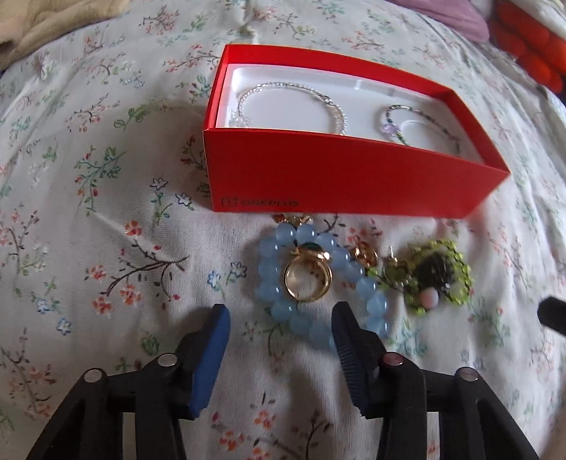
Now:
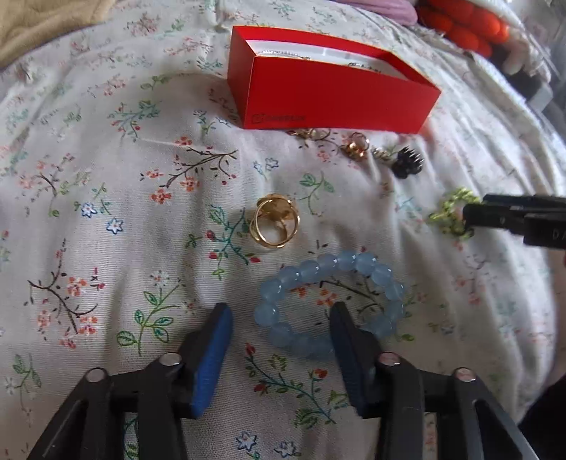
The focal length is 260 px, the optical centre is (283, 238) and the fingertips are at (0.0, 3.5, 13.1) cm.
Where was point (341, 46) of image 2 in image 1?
[385, 78]
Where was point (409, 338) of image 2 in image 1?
out of view
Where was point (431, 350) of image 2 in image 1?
out of view
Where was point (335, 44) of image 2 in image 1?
[377, 74]
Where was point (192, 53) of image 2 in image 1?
[192, 70]
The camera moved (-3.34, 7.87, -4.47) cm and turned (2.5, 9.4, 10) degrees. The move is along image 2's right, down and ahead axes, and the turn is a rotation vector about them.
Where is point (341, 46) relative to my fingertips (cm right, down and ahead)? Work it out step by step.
In image 1: (385, 78)
Lens distortion: too large to triangulate
Depth ≈ 20.9 cm
Right of the camera ≈ 5.9 cm
Down from the camera ≈ -19.6 cm
Offset = (right, down, depth) − fingertips = (5.9, -19.6, 20.9) − (0.0, 3.5, 13.1) = (5.9, -23.1, 7.8) cm
Between the fingers? no
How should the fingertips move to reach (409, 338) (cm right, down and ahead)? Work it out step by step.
In image 1: out of view, so can't triangulate
Depth ≈ 11.5 cm
Right of the camera ≈ 6.5 cm
Down from the camera ≈ 5.2 cm
Offset = (right, down, depth) − fingertips = (6.5, 5.2, 11.5) − (0.0, 3.5, 13.1) = (6.5, 1.7, -1.6) cm
Between the fingers? no
